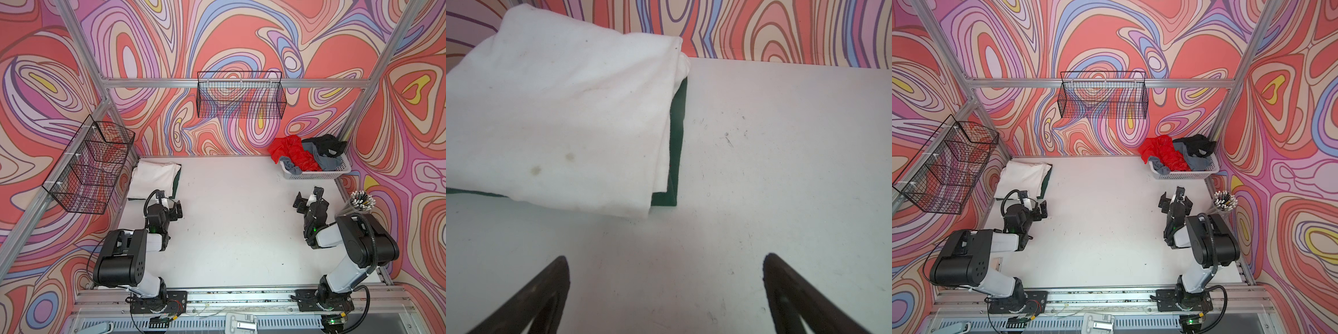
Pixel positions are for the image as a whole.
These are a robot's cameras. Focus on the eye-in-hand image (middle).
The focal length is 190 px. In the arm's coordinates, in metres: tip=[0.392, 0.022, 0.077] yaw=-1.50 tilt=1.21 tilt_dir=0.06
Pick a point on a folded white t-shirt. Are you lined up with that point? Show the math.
Folded white t-shirt: pixel (540, 113)
Going straight down, the gripper lands at: (658, 296)
Gap right in the picture ≈ -0.103 m
Gap up in the picture ≈ 0.114 m
Picture right, in the arm's axes = (cos(yaw), sin(yaw)) = (cos(-1.50), sin(-1.50)) = (0.071, -0.997)
Picture up, in the arm's axes = (-sin(yaw), cos(yaw)) = (0.997, 0.071)
Move = gap right × picture right + gap up × picture up = -0.103 × (0.071, -0.997) + 0.114 × (0.997, 0.071) = (0.106, 0.111) m
Target = tip + move = (0.392, 0.022) + (0.106, 0.111) = (0.498, 0.133) m
Length of the move = √(0.106² + 0.111²) = 0.153 m
Lined up (within 0.02 m)? 0.153 ≥ 0.02, so no
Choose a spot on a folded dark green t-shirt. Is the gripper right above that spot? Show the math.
Folded dark green t-shirt: pixel (677, 131)
Going straight down, the gripper lands at: (658, 296)
Gap right in the picture ≈ 0.022 m
Gap up in the picture ≈ 0.154 m
Picture right, in the arm's axes = (cos(yaw), sin(yaw)) = (cos(-1.50), sin(-1.50)) = (0.071, -0.997)
Picture up, in the arm's axes = (-sin(yaw), cos(yaw)) = (0.997, 0.071)
Move = gap right × picture right + gap up × picture up = 0.022 × (0.071, -0.997) + 0.154 × (0.997, 0.071) = (0.155, -0.011) m
Target = tip + move = (0.392, 0.022) + (0.155, -0.011) = (0.547, 0.011) m
Length of the move = √(0.155² + (-0.011)²) = 0.155 m
Lined up (within 0.02 m)? 0.155 ≥ 0.02, so no
